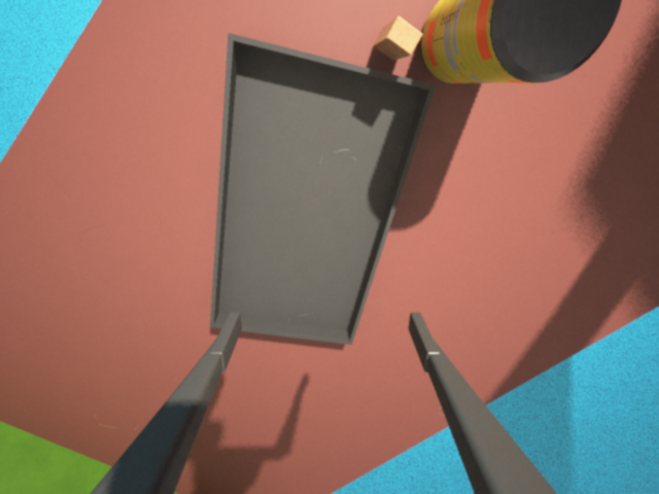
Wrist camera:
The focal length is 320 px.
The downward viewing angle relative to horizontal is 63°.
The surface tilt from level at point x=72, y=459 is 90°.
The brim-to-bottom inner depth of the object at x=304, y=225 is 0.020 m.
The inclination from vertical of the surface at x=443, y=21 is 0°.
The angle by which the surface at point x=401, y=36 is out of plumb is 90°.
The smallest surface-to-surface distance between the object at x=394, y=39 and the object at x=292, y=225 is 0.012 m.
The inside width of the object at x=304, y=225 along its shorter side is 0.156 m.
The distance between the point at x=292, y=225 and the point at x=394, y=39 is 0.183 m.
